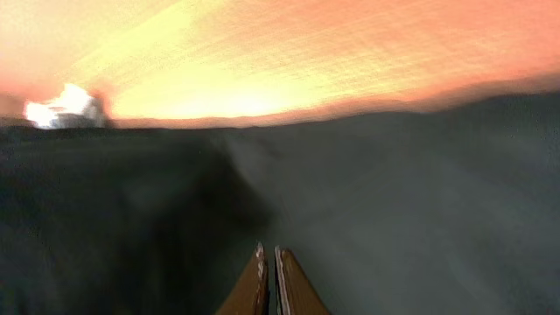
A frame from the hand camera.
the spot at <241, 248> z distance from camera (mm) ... 239
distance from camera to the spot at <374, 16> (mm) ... 212
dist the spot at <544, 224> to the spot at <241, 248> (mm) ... 196
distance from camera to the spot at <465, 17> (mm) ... 177
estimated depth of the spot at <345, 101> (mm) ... 212
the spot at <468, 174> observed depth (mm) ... 161
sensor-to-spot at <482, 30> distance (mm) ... 170
